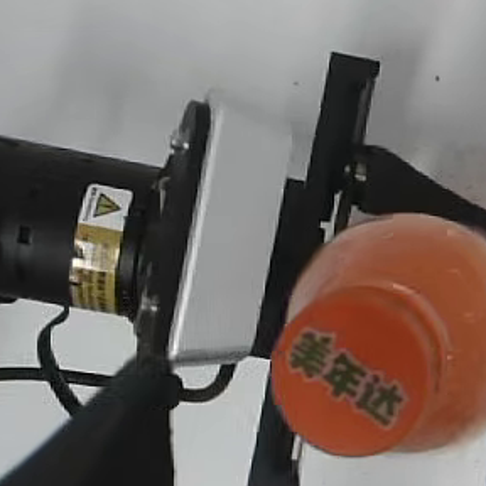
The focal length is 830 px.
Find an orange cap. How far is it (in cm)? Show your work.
Pixel: (356, 361)
Opposite edges: (356, 287), (356, 454)
Span in pixels = 454 - 287 = 167 px
Actual span ≈ 2.9 cm
Distance from the camera = focal length · actual span / span in pixels = 830 · 2.9 / 167 = 14.4 cm
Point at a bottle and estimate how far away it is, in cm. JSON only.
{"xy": [409, 304], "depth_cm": 14.5}
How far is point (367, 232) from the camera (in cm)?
19.3
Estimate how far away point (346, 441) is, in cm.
14.3
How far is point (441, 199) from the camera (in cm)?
28.2
